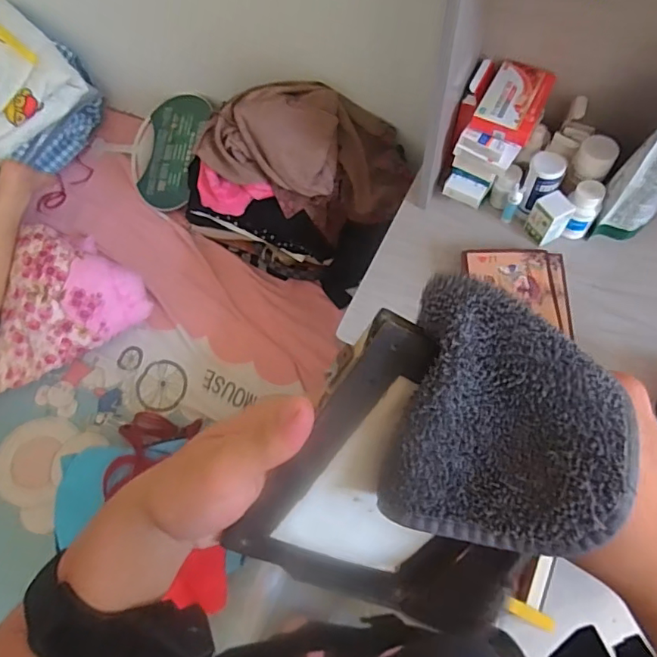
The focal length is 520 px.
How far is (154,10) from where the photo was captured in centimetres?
146.4

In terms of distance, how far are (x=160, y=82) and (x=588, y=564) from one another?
166.9 centimetres

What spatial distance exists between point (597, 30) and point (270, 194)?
555mm

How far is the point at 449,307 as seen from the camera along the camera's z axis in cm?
21.7

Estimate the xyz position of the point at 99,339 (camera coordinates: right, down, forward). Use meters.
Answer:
(-0.447, 0.021, 1.013)

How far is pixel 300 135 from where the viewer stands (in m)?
0.89

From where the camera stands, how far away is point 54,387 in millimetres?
1020

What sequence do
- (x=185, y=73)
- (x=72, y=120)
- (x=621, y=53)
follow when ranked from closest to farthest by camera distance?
(x=621, y=53) < (x=72, y=120) < (x=185, y=73)

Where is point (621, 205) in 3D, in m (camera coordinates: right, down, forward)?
(0.408, -0.171, 0.721)

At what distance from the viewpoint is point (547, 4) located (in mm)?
747

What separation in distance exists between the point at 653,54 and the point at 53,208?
1.21 metres

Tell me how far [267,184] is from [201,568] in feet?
2.07

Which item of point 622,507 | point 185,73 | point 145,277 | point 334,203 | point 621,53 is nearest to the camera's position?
point 622,507

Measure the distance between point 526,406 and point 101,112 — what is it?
1355mm

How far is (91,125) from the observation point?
1256 millimetres

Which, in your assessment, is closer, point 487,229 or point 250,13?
point 487,229

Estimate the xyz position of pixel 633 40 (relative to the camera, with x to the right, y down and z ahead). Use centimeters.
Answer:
(42.6, -40.2, 72.3)

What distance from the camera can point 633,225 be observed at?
754mm

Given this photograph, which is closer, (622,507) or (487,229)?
(622,507)

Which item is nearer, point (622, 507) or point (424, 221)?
point (622, 507)

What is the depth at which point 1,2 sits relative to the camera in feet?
3.69

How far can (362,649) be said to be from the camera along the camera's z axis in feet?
1.36

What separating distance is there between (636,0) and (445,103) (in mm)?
313
